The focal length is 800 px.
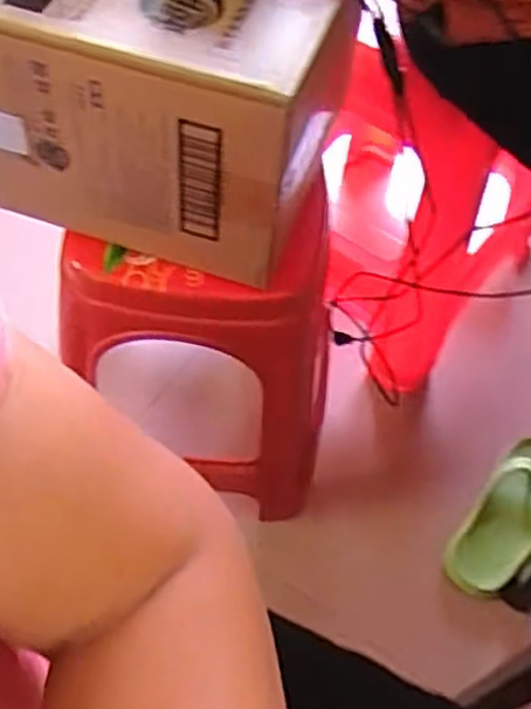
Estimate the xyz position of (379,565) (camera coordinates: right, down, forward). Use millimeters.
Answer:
(148, 274, 1085)

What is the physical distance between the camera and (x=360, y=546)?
1098 mm

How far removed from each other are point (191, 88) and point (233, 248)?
168 millimetres

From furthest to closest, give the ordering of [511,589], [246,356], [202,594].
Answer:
1. [511,589]
2. [246,356]
3. [202,594]

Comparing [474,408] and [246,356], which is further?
[474,408]

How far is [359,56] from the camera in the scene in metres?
0.90

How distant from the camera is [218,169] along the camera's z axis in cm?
62.8

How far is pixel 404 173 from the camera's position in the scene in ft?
4.92

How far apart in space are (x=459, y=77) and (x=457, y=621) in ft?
2.15

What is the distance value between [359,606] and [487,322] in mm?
493

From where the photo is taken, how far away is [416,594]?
41.99 inches

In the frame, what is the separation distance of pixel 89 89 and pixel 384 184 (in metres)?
1.00

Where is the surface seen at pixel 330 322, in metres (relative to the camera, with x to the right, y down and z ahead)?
(0.086, -0.045, 1.088)

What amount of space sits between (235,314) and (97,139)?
0.21 metres

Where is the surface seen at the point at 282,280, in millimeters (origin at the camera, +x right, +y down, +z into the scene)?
(16, -72, 765)

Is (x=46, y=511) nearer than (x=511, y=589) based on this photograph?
Yes

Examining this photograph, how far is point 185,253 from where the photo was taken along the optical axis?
73.0 centimetres

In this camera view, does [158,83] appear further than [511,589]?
No

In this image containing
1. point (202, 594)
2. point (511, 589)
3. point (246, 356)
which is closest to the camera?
point (202, 594)

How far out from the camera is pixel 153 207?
2.263 feet

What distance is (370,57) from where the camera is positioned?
904 mm

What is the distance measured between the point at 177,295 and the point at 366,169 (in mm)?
848

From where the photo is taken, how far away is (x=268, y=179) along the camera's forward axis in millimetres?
619
